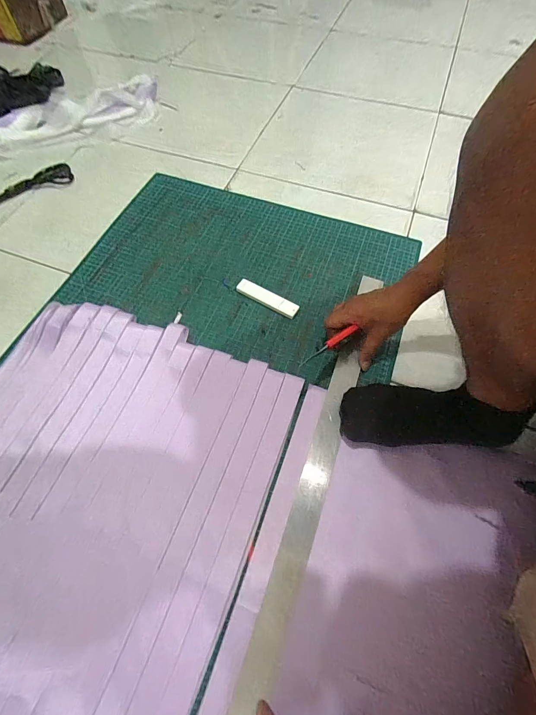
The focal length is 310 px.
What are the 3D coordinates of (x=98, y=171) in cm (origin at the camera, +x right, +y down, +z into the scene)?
(-38.6, -42.1, 70.6)

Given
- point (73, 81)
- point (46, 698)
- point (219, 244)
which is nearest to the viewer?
point (46, 698)

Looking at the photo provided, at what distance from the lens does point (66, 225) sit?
2.108ft

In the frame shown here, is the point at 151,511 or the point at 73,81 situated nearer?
the point at 151,511

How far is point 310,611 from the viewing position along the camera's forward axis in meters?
0.361

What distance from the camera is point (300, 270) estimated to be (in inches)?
23.52

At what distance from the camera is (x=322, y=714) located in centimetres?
31.1

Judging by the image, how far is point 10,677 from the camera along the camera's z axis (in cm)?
30.4

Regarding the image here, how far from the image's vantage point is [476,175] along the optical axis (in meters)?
0.209

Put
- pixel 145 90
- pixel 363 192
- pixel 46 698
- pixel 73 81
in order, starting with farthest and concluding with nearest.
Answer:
pixel 73 81 → pixel 145 90 → pixel 363 192 → pixel 46 698

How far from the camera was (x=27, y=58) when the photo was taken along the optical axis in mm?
1011

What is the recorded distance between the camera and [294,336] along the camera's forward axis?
0.532 m

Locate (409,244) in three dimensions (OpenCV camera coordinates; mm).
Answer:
(273, -219, 636)

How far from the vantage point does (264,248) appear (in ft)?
2.040

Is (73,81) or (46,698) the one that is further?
(73,81)

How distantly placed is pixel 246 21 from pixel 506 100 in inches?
58.08

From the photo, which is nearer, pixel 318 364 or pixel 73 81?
pixel 318 364

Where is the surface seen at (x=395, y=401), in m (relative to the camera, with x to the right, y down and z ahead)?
(0.186, 0.065, 0.471)

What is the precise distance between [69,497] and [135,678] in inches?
8.32

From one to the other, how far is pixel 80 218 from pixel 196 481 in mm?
598

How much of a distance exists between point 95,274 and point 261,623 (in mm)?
602

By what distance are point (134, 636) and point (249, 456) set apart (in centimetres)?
23.7

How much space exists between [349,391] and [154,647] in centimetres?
39.6
